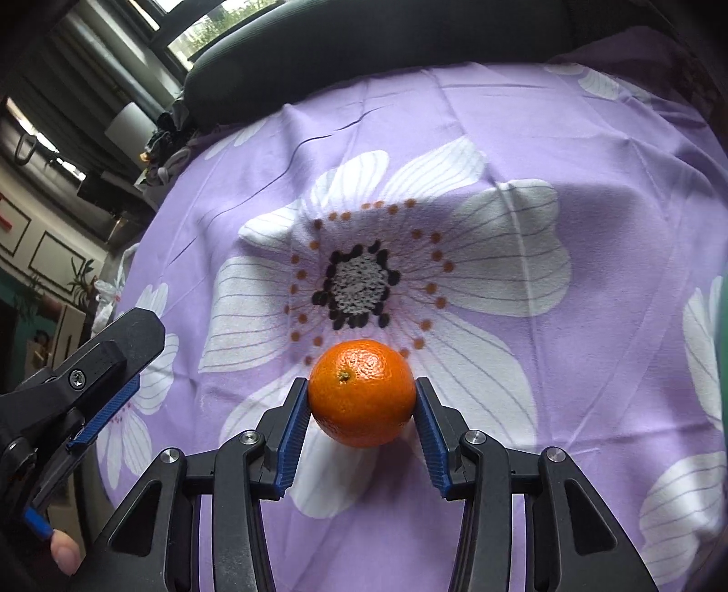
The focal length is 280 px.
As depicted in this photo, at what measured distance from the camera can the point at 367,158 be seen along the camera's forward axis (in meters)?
0.196

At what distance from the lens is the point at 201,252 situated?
0.247 metres

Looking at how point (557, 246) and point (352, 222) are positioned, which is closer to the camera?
point (557, 246)

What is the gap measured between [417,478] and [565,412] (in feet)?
0.252

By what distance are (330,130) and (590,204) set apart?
0.252 metres

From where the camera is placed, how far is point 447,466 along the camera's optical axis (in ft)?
0.224

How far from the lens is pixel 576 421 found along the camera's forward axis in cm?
9.5

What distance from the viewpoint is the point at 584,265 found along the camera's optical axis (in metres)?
0.111

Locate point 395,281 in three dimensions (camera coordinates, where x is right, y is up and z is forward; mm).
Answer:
(17, 17, 149)

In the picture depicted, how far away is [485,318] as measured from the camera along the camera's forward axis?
13.2 cm

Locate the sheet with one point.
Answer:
[592,160]

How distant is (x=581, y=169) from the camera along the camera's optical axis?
12.0cm

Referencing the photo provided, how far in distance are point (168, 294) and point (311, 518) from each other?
0.256 m

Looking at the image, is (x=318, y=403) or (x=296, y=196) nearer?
(x=318, y=403)

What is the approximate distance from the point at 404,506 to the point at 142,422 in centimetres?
24.7

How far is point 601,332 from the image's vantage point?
10.2 cm

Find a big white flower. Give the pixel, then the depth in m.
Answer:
[364, 283], 0.155 m

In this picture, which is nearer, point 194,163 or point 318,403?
point 318,403

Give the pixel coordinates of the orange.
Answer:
(363, 393)

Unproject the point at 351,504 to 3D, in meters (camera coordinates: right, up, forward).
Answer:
(-0.006, -0.094, 0.115)
